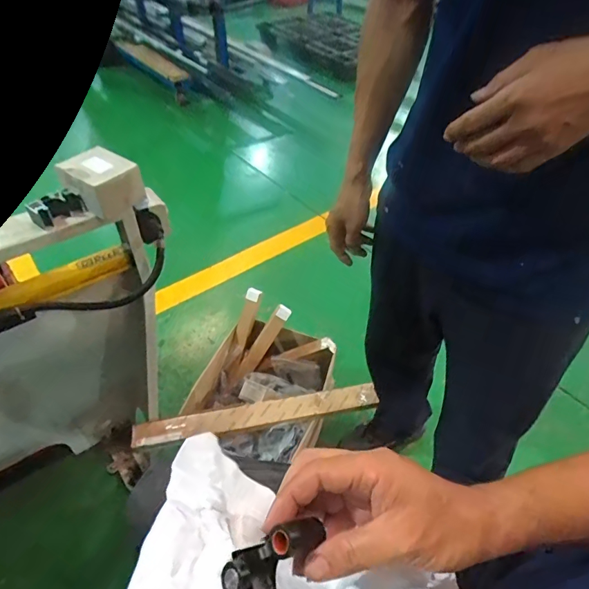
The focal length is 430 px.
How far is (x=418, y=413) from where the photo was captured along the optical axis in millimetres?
1073

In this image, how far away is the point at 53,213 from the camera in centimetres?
73.5

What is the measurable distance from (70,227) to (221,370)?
2.124 ft

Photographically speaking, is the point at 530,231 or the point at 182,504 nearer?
the point at 182,504

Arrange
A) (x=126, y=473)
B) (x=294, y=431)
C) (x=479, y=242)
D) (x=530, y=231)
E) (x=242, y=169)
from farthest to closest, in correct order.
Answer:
(x=242, y=169), (x=126, y=473), (x=294, y=431), (x=479, y=242), (x=530, y=231)

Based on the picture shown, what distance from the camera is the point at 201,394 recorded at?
1.20 metres

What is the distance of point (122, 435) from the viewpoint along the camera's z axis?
123.8cm

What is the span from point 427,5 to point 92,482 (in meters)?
1.37

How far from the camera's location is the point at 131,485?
3.834 ft

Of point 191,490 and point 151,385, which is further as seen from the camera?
point 151,385

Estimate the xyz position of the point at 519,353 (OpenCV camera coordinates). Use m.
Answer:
(0.338, 0.089, 0.647)

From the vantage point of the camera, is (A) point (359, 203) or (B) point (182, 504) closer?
(B) point (182, 504)

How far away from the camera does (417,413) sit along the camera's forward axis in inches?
42.27

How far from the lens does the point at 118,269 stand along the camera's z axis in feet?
2.97

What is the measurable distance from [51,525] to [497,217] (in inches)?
52.38

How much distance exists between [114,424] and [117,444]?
74mm

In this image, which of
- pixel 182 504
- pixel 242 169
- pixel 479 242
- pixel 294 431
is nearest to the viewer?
pixel 182 504

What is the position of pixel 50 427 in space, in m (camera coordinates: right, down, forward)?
(-0.622, 0.339, 1.097)

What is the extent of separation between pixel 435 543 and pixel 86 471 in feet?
4.07

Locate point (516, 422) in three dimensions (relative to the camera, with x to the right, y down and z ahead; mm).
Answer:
(373, 216, 725)

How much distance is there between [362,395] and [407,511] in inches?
32.60

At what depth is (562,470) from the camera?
0.32 meters

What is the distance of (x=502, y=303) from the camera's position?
0.59 metres
